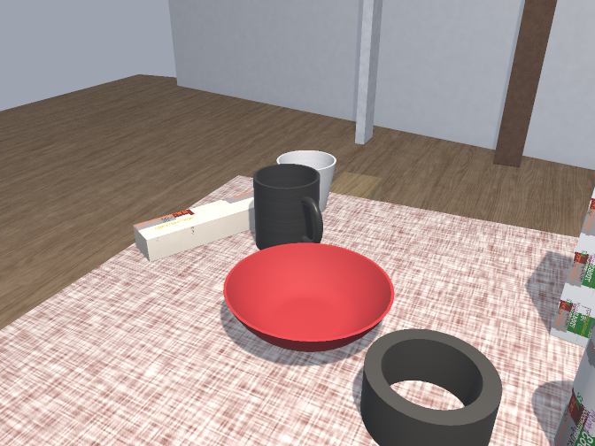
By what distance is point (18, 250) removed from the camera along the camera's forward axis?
7.451ft

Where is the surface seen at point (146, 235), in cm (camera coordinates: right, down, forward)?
(-19.2, 1.6, 61.1)

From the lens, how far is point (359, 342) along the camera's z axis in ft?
1.609

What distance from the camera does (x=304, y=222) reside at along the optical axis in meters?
0.616

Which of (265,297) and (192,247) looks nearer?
(265,297)

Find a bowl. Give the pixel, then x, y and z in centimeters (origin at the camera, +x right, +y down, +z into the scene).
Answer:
[308,296], at (1.2, 8.2, 55.1)

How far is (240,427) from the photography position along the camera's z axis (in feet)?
1.301

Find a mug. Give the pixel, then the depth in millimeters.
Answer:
[287, 205], 598 millimeters

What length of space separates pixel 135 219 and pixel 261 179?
209.3cm

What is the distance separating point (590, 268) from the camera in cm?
46.0

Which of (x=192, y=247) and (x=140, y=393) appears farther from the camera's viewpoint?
(x=192, y=247)

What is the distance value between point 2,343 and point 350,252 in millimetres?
378

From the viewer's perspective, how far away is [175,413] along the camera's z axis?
40.7 centimetres

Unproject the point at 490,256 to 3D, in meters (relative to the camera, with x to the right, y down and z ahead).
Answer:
(0.244, 0.042, 0.640)

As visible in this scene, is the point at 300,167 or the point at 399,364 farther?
the point at 300,167

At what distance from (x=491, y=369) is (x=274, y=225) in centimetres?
30.5

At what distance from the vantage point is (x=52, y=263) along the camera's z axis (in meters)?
2.175

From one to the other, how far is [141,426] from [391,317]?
272 millimetres

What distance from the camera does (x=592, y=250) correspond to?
0.453 metres
